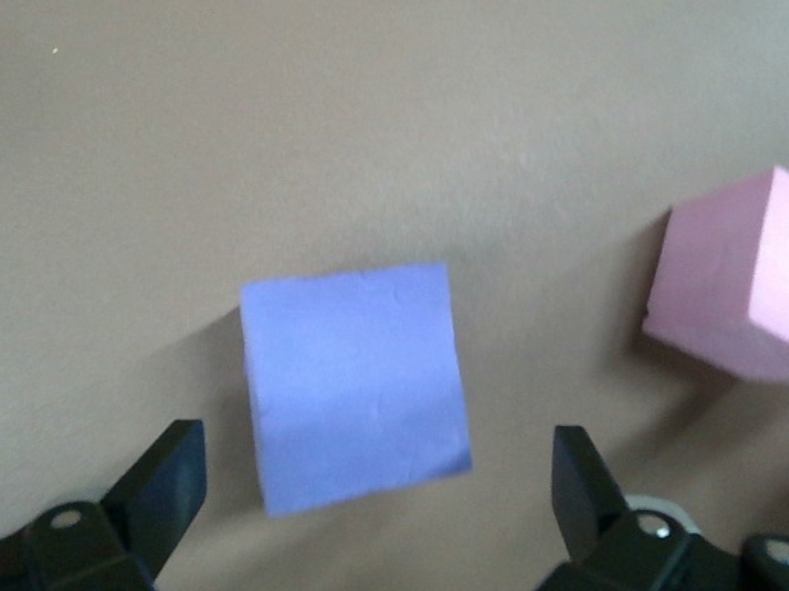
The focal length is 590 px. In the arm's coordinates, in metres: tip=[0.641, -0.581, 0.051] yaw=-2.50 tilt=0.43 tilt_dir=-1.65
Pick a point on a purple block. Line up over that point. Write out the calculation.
Purple block: pixel (353, 370)
Spot straight below the gripper: (379, 454)
Offset right in the picture ≈ -0.008 m
Offset up in the picture ≈ 0.024 m
Picture right, in the arm's axes = (cos(yaw), sin(yaw)) = (cos(-2.50), sin(-2.50)) = (-0.801, -0.598)
Picture up, in the arm's axes = (-sin(yaw), cos(yaw)) = (0.598, -0.801)
Move = offset right × picture right + offset up × picture up = -0.008 × (-0.801, -0.598) + 0.024 × (0.598, -0.801) = (0.021, -0.014) m
New position = tip + move = (0.641, -0.581) + (0.021, -0.014) = (0.662, -0.595) m
Distance to move = √(0.021² + (-0.014)²) = 0.025 m
Already lined up (within 0.02 m)? 0.025 ≥ 0.02, so no
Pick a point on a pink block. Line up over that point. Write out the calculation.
Pink block: pixel (769, 286)
Spot straight below the gripper: (379, 454)
Offset right in the picture ≈ 0.143 m
Offset up in the picture ≈ 0.049 m
Picture right, in the arm's axes = (cos(yaw), sin(yaw)) = (cos(-2.50), sin(-2.50)) = (-0.801, -0.598)
Picture up, in the arm's axes = (-sin(yaw), cos(yaw)) = (0.598, -0.801)
Move = offset right × picture right + offset up × picture up = 0.143 × (-0.801, -0.598) + 0.049 × (0.598, -0.801) = (-0.085, -0.125) m
New position = tip + move = (0.641, -0.581) + (-0.085, -0.125) = (0.556, -0.706) m
Distance to move = √((-0.085)² + (-0.125)²) = 0.151 m
Already lined up (within 0.02 m)? 0.151 ≥ 0.02, so no
